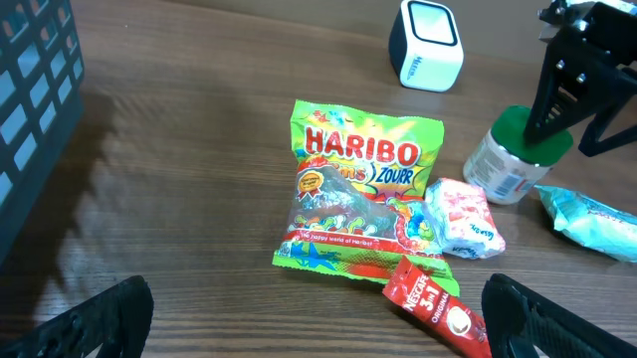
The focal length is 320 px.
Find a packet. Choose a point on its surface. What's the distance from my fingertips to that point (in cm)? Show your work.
Where the fingertips would meet: pixel (316, 293), depth ~ 9.5 cm
Packet: pixel (412, 291), depth ~ 22.6 cm
Forward = object depth - fingertip depth = 22.6 - 9.5 = 13.1 cm
Right of the fingertips ~ 6.6 cm
Down from the fingertips ~ 4.5 cm
Distance = sqrt(forward**2 + right**2 + down**2) = sqrt(13.1**2 + 6.6**2 + 4.5**2) = 15.3 cm
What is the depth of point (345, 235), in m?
0.24
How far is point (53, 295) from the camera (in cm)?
20.0
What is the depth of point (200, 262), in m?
0.23
